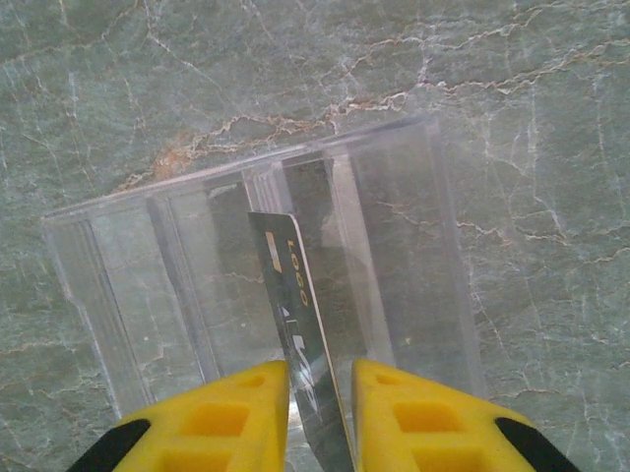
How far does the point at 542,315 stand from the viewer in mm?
148

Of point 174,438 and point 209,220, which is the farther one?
point 209,220

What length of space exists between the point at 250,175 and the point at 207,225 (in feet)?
0.083

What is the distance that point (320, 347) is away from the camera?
92mm

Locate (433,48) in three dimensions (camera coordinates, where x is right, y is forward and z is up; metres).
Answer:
(0.040, 0.133, 0.064)

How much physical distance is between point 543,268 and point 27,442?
8.76 inches

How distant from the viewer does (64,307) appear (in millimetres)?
152

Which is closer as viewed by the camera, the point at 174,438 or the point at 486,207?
the point at 174,438

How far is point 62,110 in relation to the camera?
0.458ft

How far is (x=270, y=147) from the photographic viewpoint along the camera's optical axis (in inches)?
5.51

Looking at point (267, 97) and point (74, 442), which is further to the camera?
point (74, 442)

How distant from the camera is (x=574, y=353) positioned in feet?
0.491

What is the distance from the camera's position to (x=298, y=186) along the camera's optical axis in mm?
142

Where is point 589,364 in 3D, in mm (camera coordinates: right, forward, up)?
(107, 150, -52)

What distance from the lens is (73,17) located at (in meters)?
0.134

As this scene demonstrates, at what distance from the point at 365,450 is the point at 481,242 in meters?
0.098

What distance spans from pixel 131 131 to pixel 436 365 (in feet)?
0.481

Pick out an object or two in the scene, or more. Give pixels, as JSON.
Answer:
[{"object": "credit card", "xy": [290, 285]}, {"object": "clear stand", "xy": [394, 226]}]
